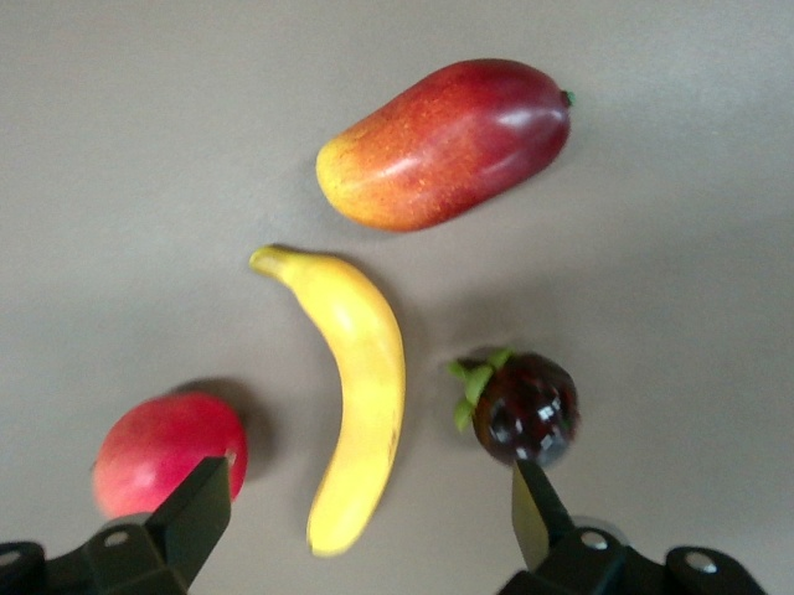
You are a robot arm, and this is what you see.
**Question:** From where the fingers are now, what move reaches the banana at (360, 386)? Give all three directions. A rough figure will do.
**Answer:** 1 cm left, 1 cm up and 9 cm forward.

**Question:** Would a 15 cm advance of the TCP along its approach vector fall short of the plain red round fruit at (168, 453)?
**Answer:** Nope.

**Question:** Is the target, the plain red round fruit at (168, 453), left or right of where the fingers are?
**Answer:** Left.

